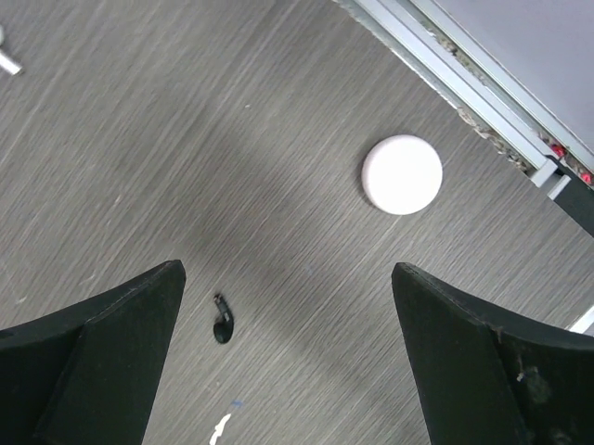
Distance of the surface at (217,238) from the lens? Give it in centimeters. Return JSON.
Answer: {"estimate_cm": 24.3}
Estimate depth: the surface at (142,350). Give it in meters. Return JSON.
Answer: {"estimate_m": 0.112}
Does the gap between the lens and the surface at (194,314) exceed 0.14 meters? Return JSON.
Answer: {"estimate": true}
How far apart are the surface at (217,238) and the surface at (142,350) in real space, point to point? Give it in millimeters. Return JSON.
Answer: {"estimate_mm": 135}
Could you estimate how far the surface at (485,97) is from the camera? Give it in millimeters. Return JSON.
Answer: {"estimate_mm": 269}
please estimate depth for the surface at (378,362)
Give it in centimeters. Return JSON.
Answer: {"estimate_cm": 26.4}
